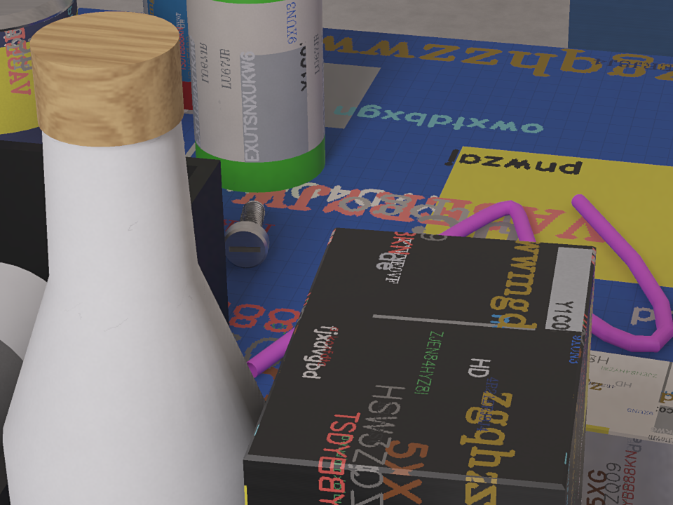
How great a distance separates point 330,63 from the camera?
0.95 meters

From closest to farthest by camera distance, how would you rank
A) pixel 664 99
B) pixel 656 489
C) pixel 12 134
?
pixel 656 489 < pixel 12 134 < pixel 664 99

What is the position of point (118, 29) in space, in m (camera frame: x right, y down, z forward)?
(-0.044, -0.046, 0.375)

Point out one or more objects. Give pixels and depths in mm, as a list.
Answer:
- bolt (247, 238): 751 mm

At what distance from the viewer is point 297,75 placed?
799 millimetres

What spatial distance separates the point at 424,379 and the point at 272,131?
431mm

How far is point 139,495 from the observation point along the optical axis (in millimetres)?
389

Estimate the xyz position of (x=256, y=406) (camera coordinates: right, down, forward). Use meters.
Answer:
(-0.018, 0.034, 0.408)

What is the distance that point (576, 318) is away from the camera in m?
0.41

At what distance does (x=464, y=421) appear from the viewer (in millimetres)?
371

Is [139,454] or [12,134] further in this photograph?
[12,134]

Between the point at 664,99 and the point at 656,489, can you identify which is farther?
the point at 664,99

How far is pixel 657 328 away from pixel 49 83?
1.276 feet

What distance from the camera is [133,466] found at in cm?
38.8

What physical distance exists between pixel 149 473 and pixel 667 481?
0.25 m

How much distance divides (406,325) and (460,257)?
0.03 meters

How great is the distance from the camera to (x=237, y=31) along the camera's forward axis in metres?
0.78

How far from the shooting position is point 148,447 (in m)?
0.39
